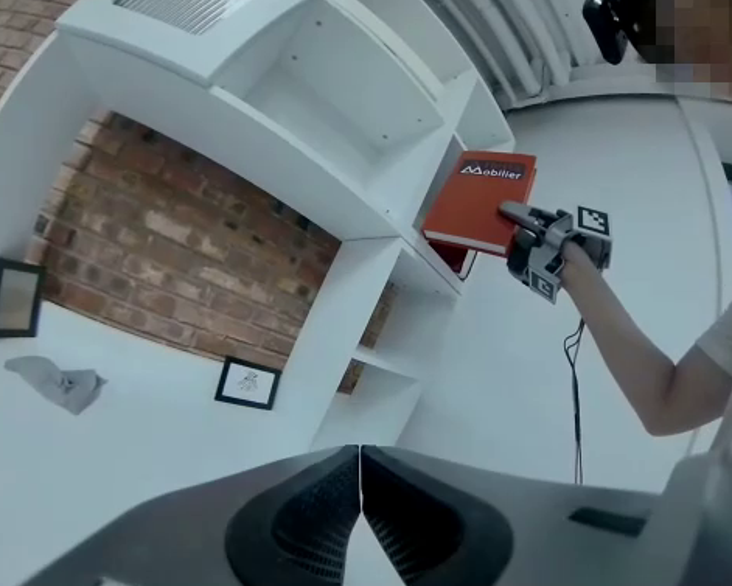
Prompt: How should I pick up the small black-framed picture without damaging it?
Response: Hold it gently by the edges of its frame and avoid pressing on the front.

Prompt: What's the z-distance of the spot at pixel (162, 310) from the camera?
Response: around 467 millimetres

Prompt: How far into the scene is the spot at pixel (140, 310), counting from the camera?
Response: around 434 millimetres

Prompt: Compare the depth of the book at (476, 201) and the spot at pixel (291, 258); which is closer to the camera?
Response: the book at (476, 201)

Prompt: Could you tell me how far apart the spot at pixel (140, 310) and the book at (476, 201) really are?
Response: around 784 millimetres

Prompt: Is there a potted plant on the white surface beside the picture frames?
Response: No, there isn't one.

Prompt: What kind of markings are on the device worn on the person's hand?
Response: It has black-and-white square markers that look like printed codes.

